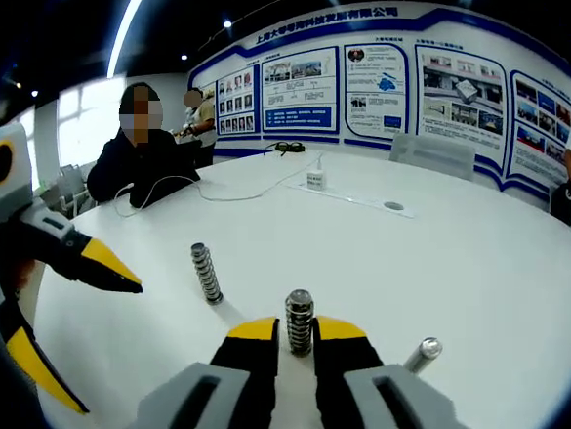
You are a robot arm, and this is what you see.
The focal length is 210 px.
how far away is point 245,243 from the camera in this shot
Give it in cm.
25.5 cm or so.
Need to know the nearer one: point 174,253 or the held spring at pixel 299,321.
It's the held spring at pixel 299,321.
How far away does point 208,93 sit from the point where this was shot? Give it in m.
Depth: 3.299 m.
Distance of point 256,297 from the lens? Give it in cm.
About 17.2 cm from the camera.
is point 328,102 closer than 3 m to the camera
Yes
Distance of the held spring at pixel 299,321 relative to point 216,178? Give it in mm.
Straight line: 547 mm.
